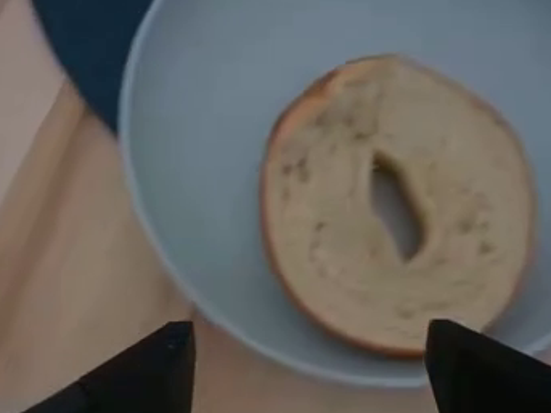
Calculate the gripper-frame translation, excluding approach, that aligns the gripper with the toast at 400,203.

I'd say 3.7 cm to the right and 0.8 cm up.

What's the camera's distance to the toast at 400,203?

Depth: 19.1 cm.

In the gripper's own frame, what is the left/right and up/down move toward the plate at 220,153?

Approximately 3.1 cm to the left and 2.2 cm up.

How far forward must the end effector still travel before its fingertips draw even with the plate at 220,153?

Looks like 11.7 cm.

